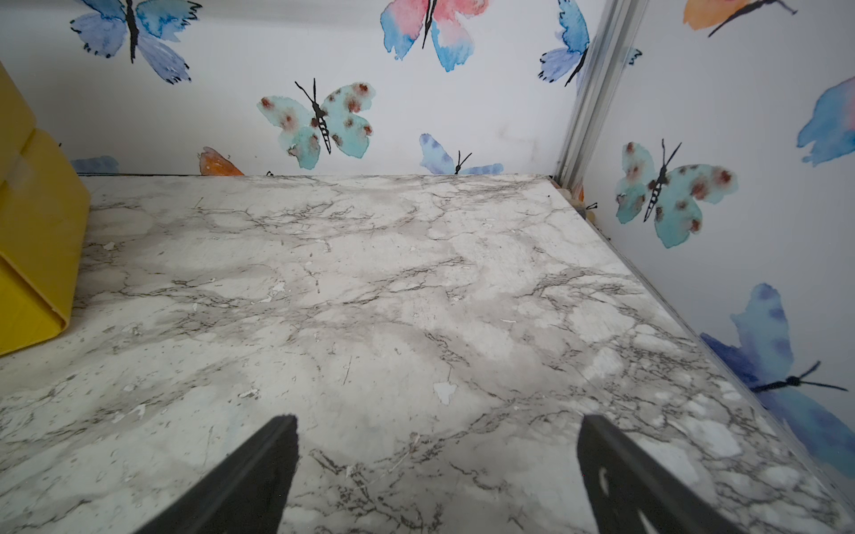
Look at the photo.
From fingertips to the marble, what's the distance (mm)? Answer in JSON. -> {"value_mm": 152}
